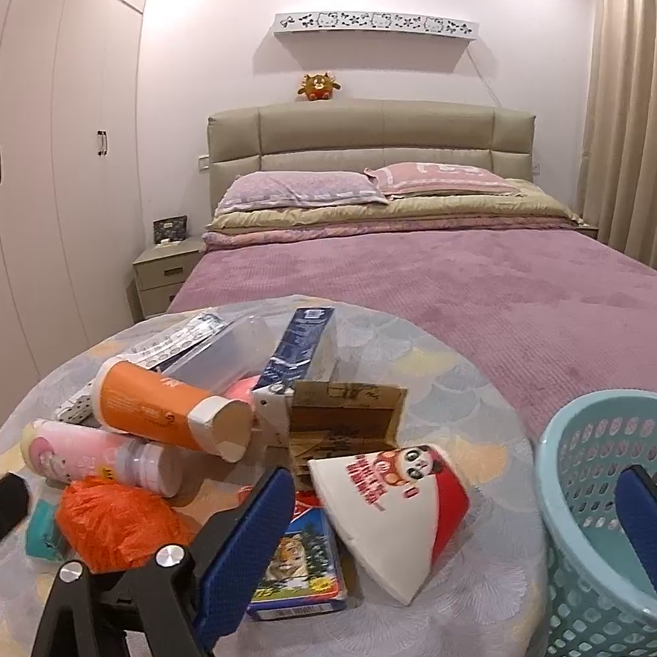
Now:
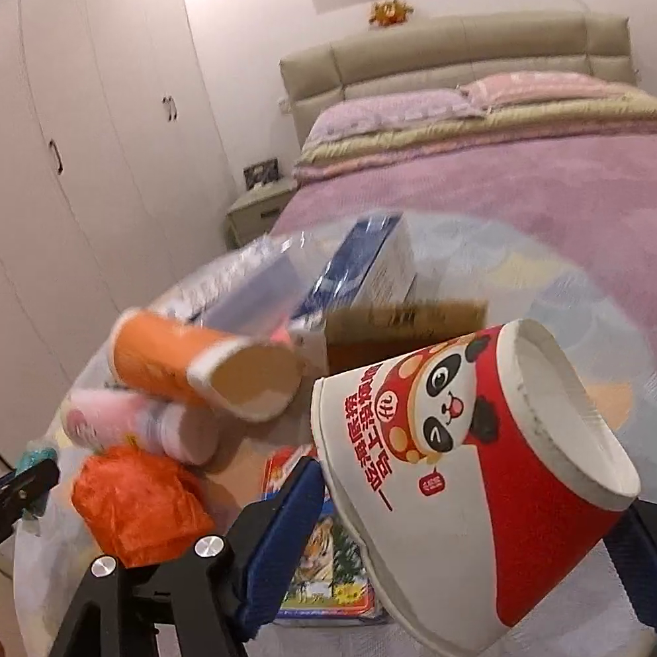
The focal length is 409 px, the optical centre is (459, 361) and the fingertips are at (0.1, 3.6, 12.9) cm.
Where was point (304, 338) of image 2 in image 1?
[266, 400]
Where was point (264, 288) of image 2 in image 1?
[217, 355]
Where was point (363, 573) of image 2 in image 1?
[331, 569]
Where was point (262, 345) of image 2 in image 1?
[239, 402]
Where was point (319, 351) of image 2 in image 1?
[279, 412]
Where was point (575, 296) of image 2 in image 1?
[464, 382]
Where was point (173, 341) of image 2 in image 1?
[165, 390]
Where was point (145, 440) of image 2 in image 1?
[122, 473]
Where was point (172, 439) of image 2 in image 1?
[151, 473]
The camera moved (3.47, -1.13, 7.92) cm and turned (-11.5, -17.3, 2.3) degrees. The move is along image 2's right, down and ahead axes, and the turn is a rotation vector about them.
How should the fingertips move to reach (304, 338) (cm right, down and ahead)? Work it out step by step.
In image 1: (266, 400)
Lens distortion: too large to triangulate
Depth by eye ~ 20.7 cm
Right of the camera ~ -8.3 cm
Down from the camera ~ -1.2 cm
Offset = (right, down, depth) - fingertips = (-8.3, -1.2, 20.7) - (0.1, 3.6, 12.9) = (-8.4, -4.8, 7.8) cm
Would closing now pinch that exact spot? no
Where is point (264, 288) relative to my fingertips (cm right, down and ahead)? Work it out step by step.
In image 1: (217, 355)
Lens distortion: too large to triangulate
Depth by eye ~ 27.6 cm
Right of the camera ~ -14.5 cm
Down from the camera ~ -5.4 cm
Offset = (right, down, depth) - fingertips = (-14.5, -5.4, 27.6) - (0.1, 3.6, 12.9) = (-14.6, -9.0, 14.7) cm
Would closing now pinch that exact spot? no
